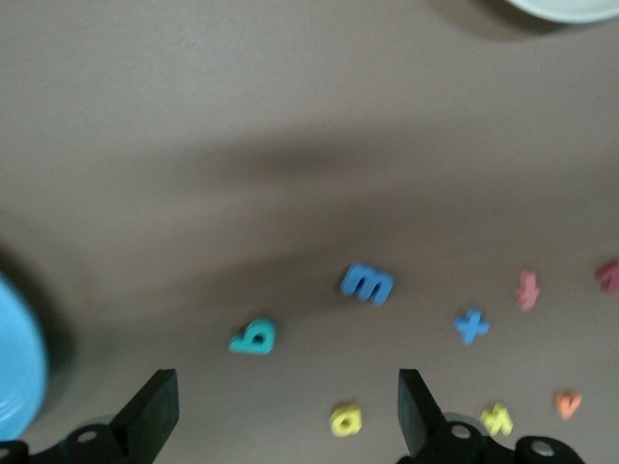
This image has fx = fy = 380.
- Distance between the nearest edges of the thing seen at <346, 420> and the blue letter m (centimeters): 11 cm
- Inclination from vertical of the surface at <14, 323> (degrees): 77°
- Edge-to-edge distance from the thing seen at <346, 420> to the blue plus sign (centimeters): 11 cm
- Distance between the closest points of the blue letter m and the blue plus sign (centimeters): 7 cm
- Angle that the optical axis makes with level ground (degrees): 70°
